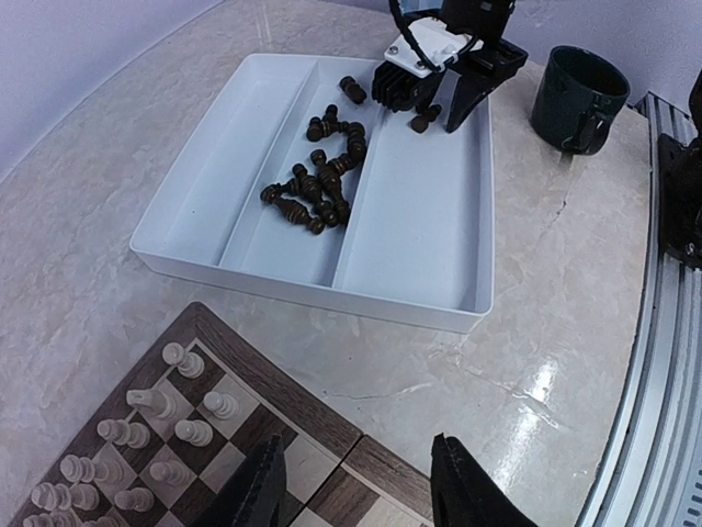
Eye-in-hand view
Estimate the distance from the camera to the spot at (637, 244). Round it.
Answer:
It's 30cm away.
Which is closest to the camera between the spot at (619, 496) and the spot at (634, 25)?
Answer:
The spot at (619, 496) is the nearer one.
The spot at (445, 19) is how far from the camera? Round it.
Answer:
Looks like 26cm.
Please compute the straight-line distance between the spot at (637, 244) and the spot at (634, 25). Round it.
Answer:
I'd say 34cm.
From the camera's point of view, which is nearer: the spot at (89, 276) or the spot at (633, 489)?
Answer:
The spot at (633, 489) is closer.
